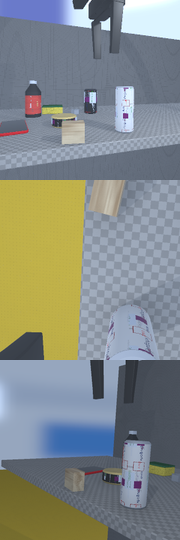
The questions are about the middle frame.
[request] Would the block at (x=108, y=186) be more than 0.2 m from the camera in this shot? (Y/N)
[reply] Y.
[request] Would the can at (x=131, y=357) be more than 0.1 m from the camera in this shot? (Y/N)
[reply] Y.
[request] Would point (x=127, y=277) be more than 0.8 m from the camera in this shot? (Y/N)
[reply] N.
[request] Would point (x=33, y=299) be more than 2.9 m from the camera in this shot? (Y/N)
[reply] N.
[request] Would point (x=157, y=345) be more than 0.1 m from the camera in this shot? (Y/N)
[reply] Y.
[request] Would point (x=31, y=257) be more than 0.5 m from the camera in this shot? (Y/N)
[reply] Y.
